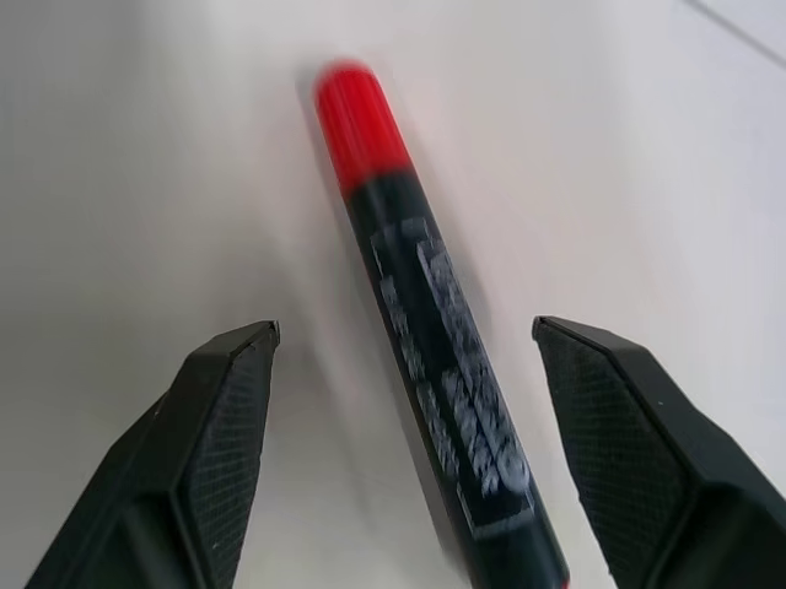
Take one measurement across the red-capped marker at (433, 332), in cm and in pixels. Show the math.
Actual size ~ 1.7 cm
Edge pixels: (393, 348), (471, 318)
Size in pixels = sqrt((471 - 393)**2 + (348 - 318)**2) = 84 px
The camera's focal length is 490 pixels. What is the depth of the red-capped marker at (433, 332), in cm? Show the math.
Depth = focal length * actual size / size in pixels = 490 * 1.7 / 84 = 9.9 cm
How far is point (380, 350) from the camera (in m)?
0.109
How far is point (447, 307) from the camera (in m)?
0.098
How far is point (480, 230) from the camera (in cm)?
12.2
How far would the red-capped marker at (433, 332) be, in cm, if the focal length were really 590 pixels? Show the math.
Depth = focal length * actual size / size in pixels = 590 * 1.7 / 84 = 11.9 cm
